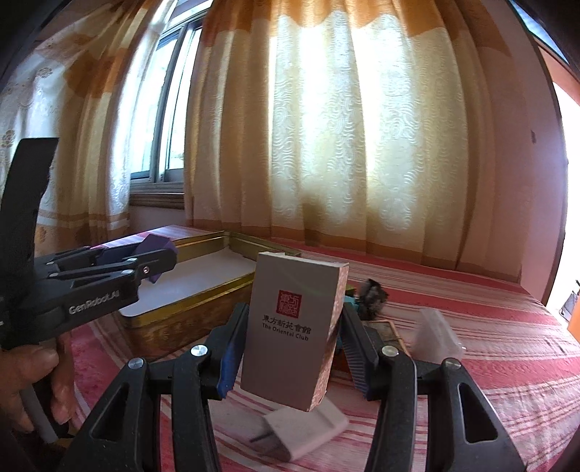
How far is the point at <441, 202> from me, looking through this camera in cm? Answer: 45.1 cm.
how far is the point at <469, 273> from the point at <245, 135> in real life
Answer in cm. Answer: 70.9 cm.
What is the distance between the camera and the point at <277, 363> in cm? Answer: 9.4 cm.
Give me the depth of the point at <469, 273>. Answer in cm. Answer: 45.3 cm.
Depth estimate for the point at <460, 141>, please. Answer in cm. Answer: 37.1 cm.
